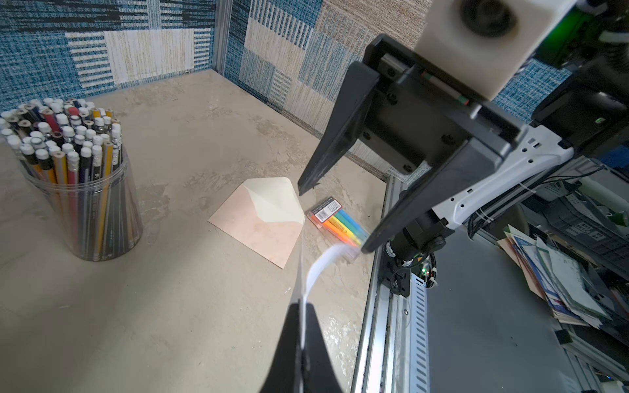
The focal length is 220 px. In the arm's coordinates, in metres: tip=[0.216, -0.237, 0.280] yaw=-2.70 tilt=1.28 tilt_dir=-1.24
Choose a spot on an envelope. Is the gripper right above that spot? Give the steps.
Envelope: pixel (258, 216)
Going straight down, the gripper lands: below the image
Error right in the image ≈ 0.003 m
Error up in the image ≈ 0.256 m
Image right, in the arm's axes = (cos(yaw), sin(yaw)) = (cos(-2.70), sin(-2.70)) = (-0.904, -0.427)
Image up, in the arm's axes = (-sin(yaw), cos(yaw)) = (0.427, -0.904)
Move = error right × image right + error up × image up = 0.003 × (-0.904, -0.427) + 0.256 × (0.427, -0.904) = (0.107, -0.233) m
New position = tip + move = (0.216, -0.237) + (0.107, -0.233) = (0.323, -0.470) m
Distance to move = √(0.107² + (-0.233)²) = 0.256 m
Lined up (within 0.02 m)? 0.256 ≥ 0.02, so no
